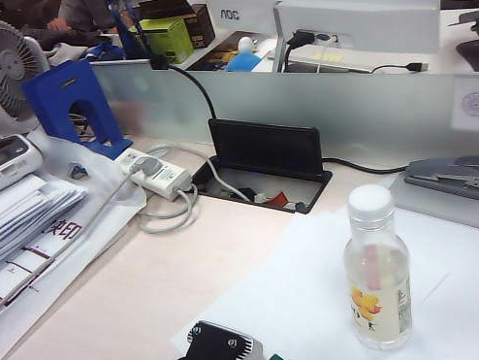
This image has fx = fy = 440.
The bottle at pixel (376,253) is approximately 2 in in width.
The estimated depth of the bottle at pixel (376,253) from the camera is 16 in.
The estimated depth of the stapler at pixel (466,176) from the camera is 25 in.
